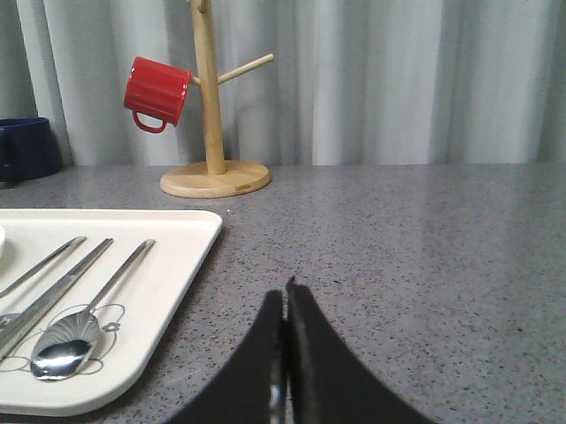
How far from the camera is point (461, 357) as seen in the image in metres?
0.258

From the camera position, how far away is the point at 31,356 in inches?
10.34

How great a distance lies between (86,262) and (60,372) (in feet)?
0.457

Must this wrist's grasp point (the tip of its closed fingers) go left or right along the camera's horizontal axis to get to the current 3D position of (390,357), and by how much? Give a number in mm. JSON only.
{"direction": "right", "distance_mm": 62}

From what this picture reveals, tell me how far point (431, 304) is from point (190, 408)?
0.277 meters

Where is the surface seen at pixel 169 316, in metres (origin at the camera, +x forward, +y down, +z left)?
(0.283, 0.074, 0.072)

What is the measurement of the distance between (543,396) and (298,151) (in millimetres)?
506

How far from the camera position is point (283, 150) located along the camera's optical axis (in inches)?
27.20

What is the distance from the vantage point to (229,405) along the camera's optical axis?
6.6cm

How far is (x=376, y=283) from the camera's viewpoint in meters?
0.338

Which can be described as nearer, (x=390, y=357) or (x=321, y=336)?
(x=321, y=336)

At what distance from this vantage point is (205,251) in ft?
1.221

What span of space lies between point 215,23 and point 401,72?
0.906ft

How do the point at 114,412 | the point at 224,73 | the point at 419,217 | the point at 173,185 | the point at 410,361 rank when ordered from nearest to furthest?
the point at 114,412, the point at 410,361, the point at 419,217, the point at 173,185, the point at 224,73

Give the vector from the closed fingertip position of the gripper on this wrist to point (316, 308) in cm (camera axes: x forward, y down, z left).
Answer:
(-1.9, -0.8, -0.5)

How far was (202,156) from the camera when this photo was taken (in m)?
0.703

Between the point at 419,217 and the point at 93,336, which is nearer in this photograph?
the point at 93,336

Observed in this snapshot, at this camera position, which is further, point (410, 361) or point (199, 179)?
point (199, 179)

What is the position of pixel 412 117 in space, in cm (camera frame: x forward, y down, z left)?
(65.5, -12.6, -19.8)

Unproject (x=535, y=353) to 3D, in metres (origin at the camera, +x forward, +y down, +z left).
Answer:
(0.259, 0.090, -0.151)

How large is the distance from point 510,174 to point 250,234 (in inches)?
15.42

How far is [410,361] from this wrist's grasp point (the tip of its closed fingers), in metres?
0.167

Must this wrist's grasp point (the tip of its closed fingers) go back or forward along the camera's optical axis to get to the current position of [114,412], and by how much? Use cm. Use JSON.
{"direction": "forward", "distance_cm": 11.0}

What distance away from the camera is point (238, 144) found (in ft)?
2.259

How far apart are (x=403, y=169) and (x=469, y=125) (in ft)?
0.400

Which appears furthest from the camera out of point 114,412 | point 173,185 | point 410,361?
point 173,185

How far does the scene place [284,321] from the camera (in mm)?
95
